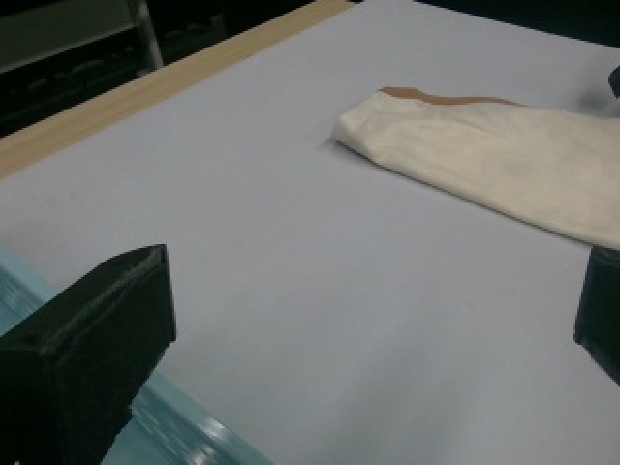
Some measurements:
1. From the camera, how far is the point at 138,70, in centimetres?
188 centimetres
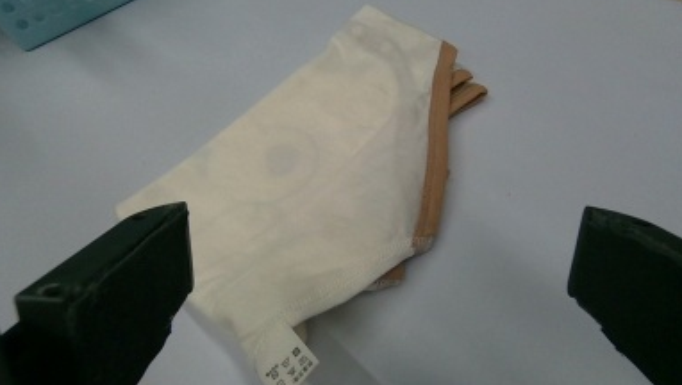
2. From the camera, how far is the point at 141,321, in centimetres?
7 centimetres
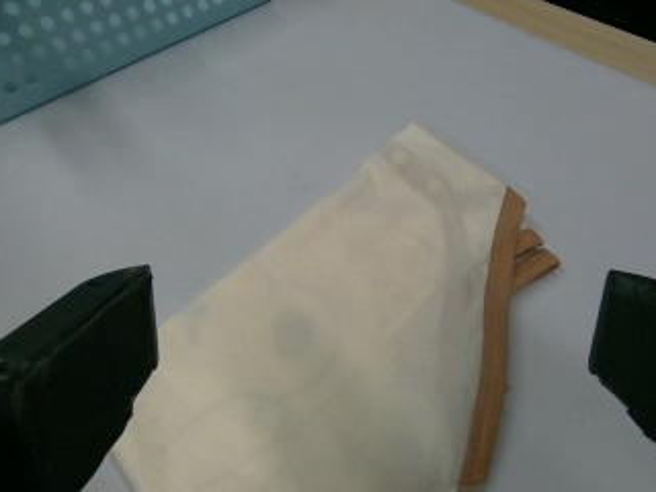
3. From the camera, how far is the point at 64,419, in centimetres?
6 centimetres
